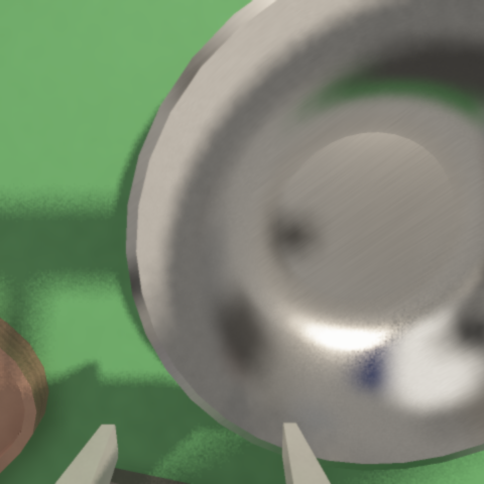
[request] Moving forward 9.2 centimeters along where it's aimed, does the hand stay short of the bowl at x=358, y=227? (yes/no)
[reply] no
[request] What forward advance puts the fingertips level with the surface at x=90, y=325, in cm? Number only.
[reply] 6.4
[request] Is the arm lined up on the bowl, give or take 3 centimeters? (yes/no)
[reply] no
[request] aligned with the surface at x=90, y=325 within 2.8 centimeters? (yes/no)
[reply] no
